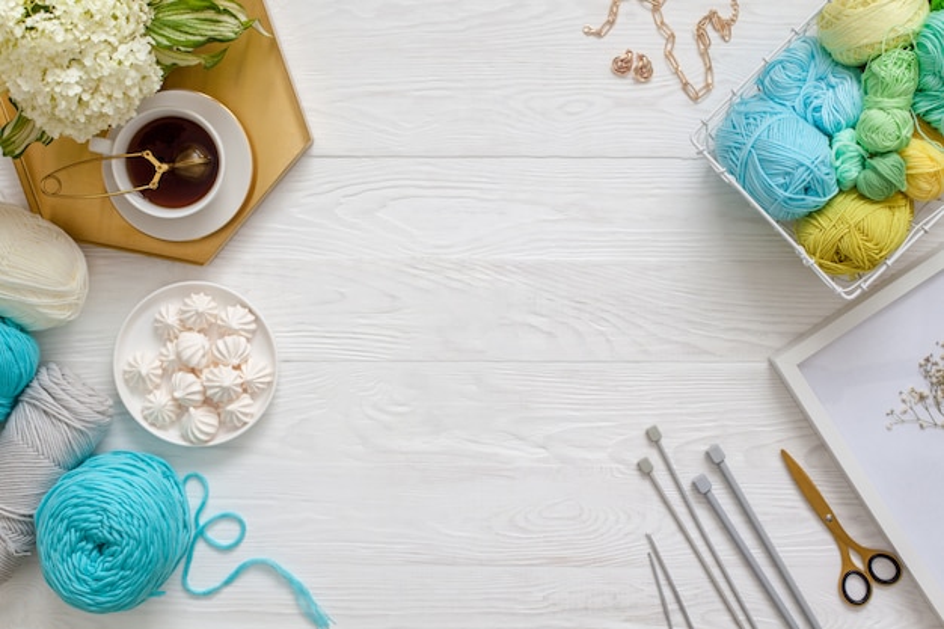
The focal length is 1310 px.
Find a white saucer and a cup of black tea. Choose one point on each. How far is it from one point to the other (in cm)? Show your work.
White saucer: at (153, 344), depth ≈ 120.8 cm
Cup of black tea: at (171, 151), depth ≈ 118.6 cm
Difference in the image plane ≈ 17.7 cm
Depth difference = 120.8 - 118.6 = 2.2 cm
Straight-line distance = sqrt(difference in the image plane^2 + depth difference^2) = sqrt(17.7^2 + 2.2^2) = 17.8 cm
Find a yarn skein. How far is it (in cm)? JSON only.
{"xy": [775, 157], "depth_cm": 111.4}
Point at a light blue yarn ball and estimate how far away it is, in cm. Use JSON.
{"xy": [113, 531], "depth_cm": 112.3}
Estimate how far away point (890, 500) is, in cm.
120.5
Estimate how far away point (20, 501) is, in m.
1.16
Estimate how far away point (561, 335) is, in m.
1.23
